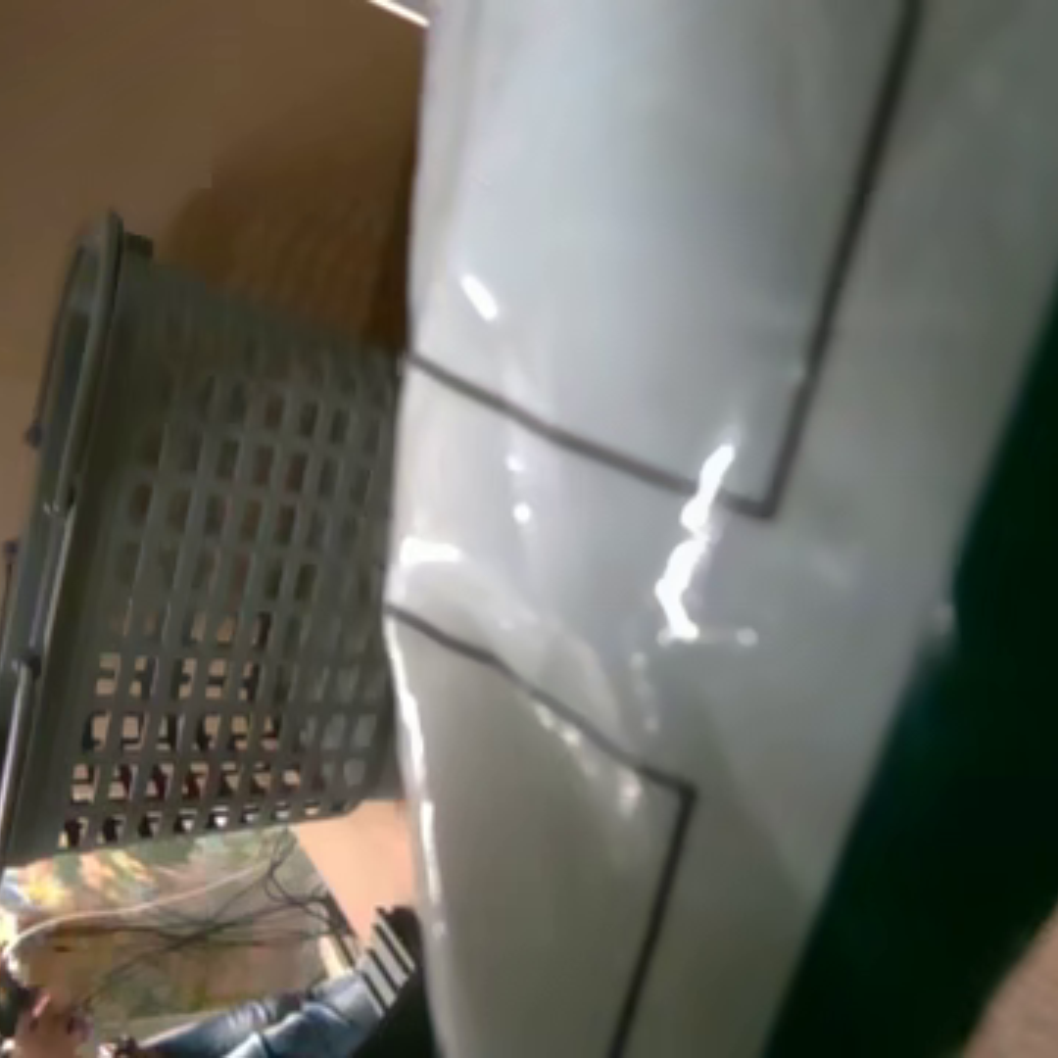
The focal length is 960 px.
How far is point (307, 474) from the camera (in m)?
0.635
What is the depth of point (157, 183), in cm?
86.3
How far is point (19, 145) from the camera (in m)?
0.803
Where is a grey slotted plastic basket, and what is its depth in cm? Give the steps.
Position in the image: (186, 718)
Edges: (183, 831), (187, 276)
Span in the image = sqrt((187 - 183)^2 + (831 - 276)^2) = 555 px
Actual span ≈ 36.0 cm
Depth = focal length * actual span / span in the image = 960 * 36.0 / 555 = 62.3 cm
